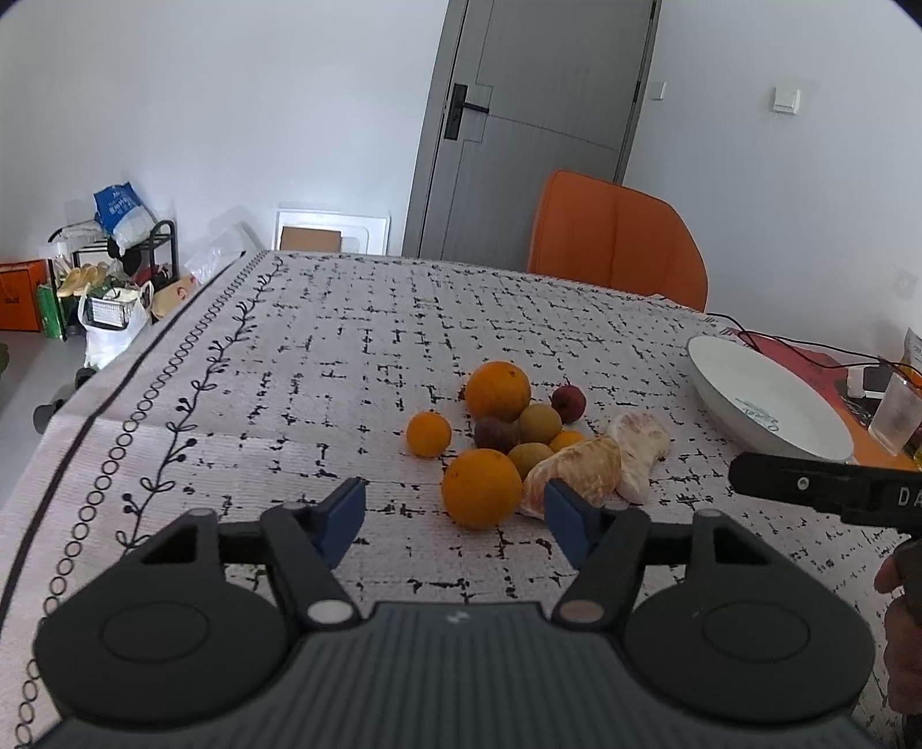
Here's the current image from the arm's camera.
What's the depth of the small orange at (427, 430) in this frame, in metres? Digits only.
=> 0.231
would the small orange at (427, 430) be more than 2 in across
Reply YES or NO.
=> NO
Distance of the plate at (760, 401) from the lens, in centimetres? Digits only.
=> 37.5
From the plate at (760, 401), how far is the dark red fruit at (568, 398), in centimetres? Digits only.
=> 26.3
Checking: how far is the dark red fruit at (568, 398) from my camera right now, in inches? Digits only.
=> 11.2
